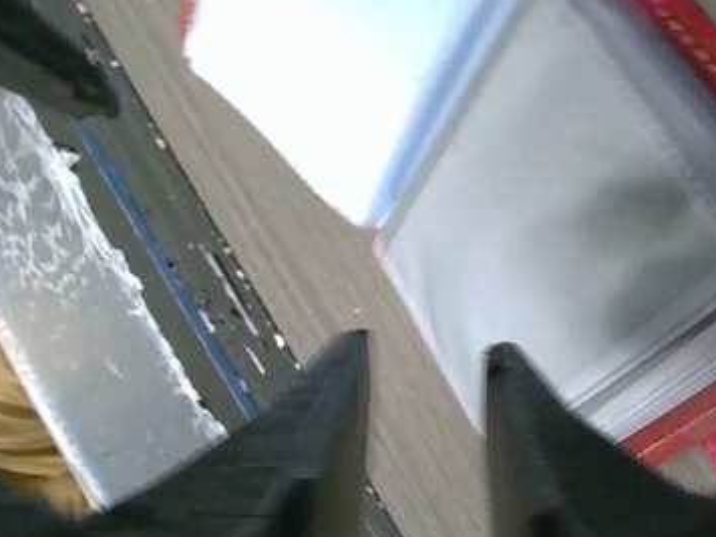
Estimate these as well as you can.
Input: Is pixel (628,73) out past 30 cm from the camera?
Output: no
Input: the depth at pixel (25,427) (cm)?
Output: 88.2 cm
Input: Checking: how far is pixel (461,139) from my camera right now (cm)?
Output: 16.4 cm
